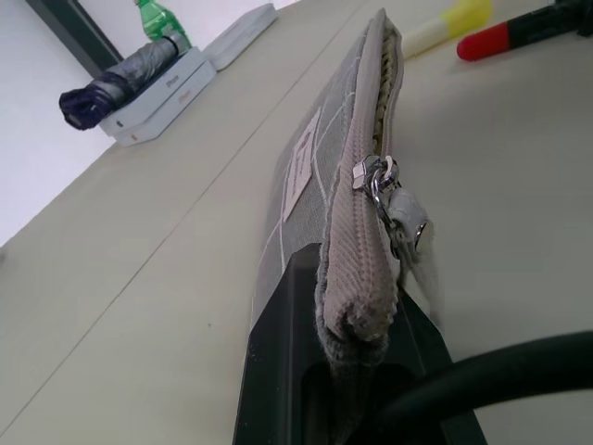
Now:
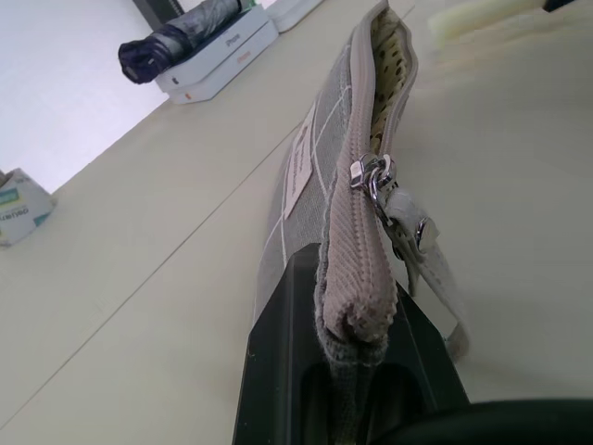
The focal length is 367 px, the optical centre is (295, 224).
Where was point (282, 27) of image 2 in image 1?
[219, 65]
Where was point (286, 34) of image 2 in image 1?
[224, 72]
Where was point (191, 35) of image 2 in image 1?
[131, 80]
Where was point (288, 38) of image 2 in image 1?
[226, 75]
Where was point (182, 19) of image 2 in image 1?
[122, 66]
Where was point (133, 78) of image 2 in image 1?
[77, 125]
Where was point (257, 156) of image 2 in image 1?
[204, 185]
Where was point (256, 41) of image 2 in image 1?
[195, 80]
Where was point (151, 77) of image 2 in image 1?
[95, 122]
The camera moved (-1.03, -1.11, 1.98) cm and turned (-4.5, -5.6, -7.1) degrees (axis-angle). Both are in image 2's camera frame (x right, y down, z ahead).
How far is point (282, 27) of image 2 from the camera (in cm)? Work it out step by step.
In image 1: (219, 65)
Lens distortion: small
Corrected for the turn = (219, 65) rotated by (4.5, 5.6, 7.1) degrees = (276, 26)
Shift in x = 276 - 282 = -6 px, too small to triangulate
Estimated depth ≈ 56.3 cm
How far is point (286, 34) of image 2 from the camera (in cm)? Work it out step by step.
In image 1: (224, 72)
Lens distortion: small
Corrected for the turn = (224, 72) rotated by (4.5, 5.6, 7.1) degrees = (280, 33)
Shift in x = 280 - 286 = -6 px, too small to triangulate
Estimated depth ≈ 55.7 cm
